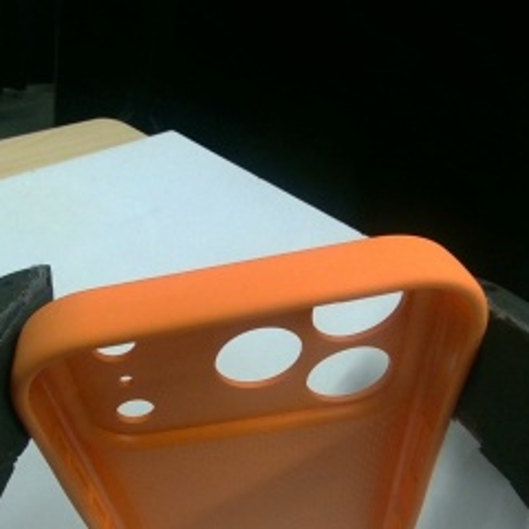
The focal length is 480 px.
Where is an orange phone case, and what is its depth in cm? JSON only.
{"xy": [245, 452], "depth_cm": 9.8}
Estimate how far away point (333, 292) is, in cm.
6.9
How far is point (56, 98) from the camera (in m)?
1.487
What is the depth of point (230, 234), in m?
0.414
